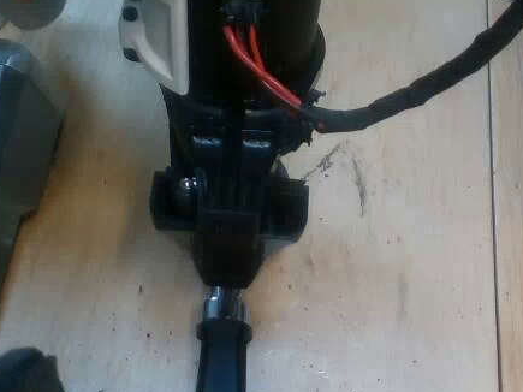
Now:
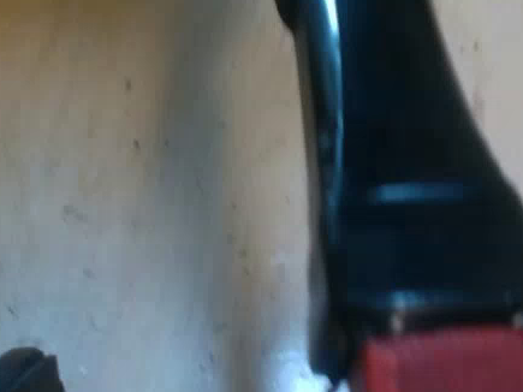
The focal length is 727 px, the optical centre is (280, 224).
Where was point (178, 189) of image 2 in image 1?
[181, 369]
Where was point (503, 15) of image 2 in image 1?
[418, 213]
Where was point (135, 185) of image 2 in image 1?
[148, 369]
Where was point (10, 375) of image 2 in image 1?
on the gripper
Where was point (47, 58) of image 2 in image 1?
[79, 273]
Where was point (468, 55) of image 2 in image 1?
[393, 247]
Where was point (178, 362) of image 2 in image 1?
out of view
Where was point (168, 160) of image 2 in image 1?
[173, 347]
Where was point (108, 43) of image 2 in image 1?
[124, 258]
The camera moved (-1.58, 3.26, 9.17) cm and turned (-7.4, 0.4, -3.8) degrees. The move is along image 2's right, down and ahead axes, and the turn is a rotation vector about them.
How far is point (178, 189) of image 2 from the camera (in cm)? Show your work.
In image 1: (181, 369)
Lens distortion: small
Corrected for the turn = (181, 369) rotated by (7.4, -0.4, 3.8) degrees = (171, 267)
Parallax in y = 267 - 189 = 78 px
Pixels from centre = 267 - 224 = 43 px
Depth = (focal length × move down - pixels from centre × move ahead) / parallax = (727 × 3.26 - 43 × 9.17) / 78 = (2370.02 - 394.31) / 78 = 1975.71 / 78 = 25.3 cm
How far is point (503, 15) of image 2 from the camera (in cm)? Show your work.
In image 1: (418, 213)
Lens distortion: small
Corrected for the turn = (418, 213) rotated by (7.4, -0.4, 3.8) degrees = (418, 128)
Parallax in y = 128 - 15 = 113 px
Pixels from centre = 128 - 224 = -96 px
Depth = (focal length × move down - pixels from centre × move ahead) / parallax = (727 × 3.26 - (-96) × 9.17) / 113 = (2370.02 - (-880.32)) / 113 = 3250.34 / 113 = 28.8 cm
